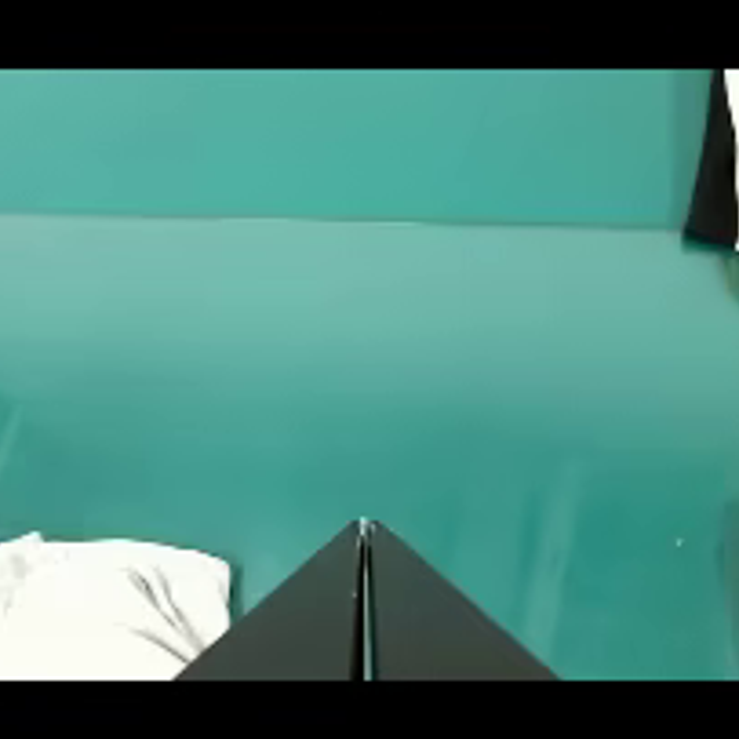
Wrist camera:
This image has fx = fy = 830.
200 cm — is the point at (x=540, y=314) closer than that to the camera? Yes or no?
yes
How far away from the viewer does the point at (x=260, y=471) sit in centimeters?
60.7
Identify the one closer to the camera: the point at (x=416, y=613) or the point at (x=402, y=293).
point at (x=416, y=613)
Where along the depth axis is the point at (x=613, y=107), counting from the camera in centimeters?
71.3
